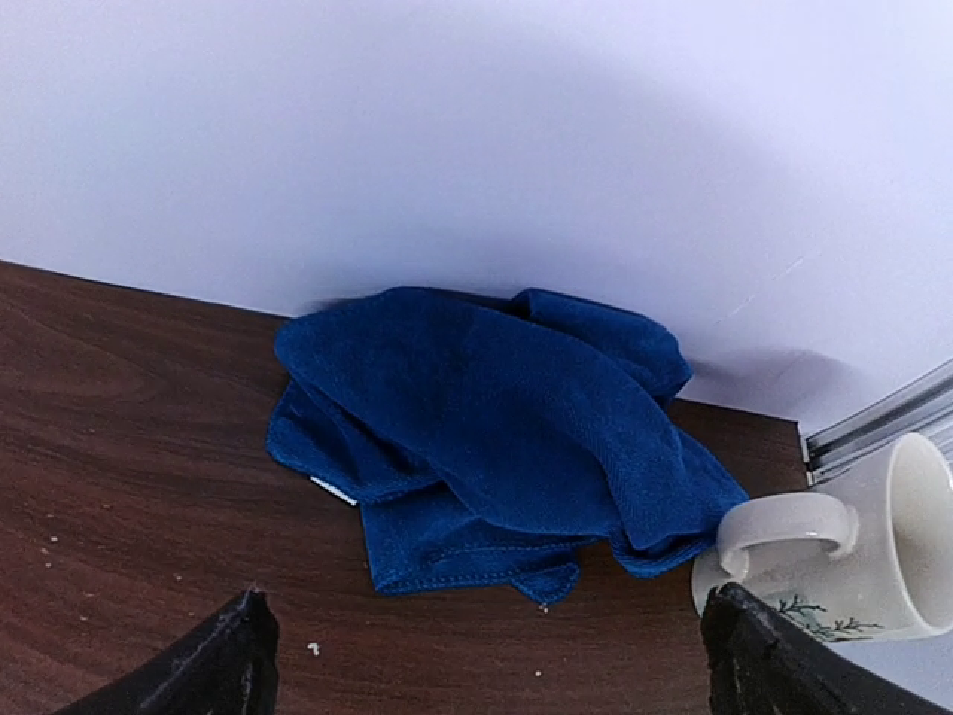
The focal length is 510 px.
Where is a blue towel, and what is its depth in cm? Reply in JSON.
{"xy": [501, 438], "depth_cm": 20.0}
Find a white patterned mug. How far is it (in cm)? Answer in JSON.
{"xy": [849, 554], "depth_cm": 15.5}
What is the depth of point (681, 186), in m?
0.170
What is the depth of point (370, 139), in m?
0.162
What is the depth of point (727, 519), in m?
0.181
